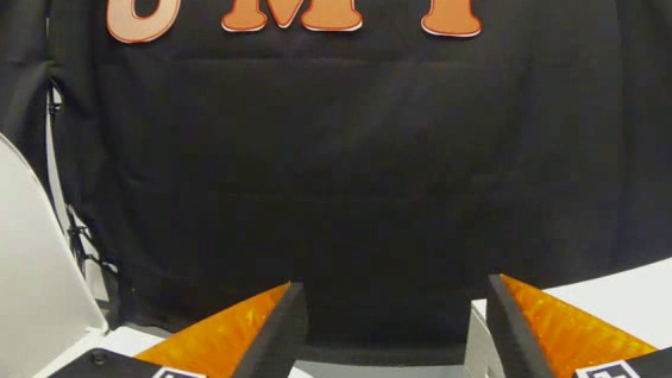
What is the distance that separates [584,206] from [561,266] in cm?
25.6

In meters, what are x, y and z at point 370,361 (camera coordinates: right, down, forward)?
(0.100, 0.797, 1.370)

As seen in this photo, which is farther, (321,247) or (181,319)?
(181,319)

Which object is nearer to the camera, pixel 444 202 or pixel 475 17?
pixel 475 17

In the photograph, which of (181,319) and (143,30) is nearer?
(143,30)

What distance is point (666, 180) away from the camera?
2.718 ft

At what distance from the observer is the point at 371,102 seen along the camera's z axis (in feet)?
3.375

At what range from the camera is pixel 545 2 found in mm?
880

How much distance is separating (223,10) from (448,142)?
804mm

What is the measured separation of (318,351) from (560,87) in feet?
4.508

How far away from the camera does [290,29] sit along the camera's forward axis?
3.234ft

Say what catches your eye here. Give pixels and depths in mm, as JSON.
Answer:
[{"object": "black cloth wall", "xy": [366, 163], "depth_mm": 1083}]

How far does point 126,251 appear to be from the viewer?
139.6 centimetres

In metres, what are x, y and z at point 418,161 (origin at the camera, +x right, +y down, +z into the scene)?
(0.231, -0.088, 1.063)

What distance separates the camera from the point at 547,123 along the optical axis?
98.1 cm

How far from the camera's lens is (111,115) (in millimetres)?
1160

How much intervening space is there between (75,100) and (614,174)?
192.1 cm

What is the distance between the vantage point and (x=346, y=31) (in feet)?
3.184
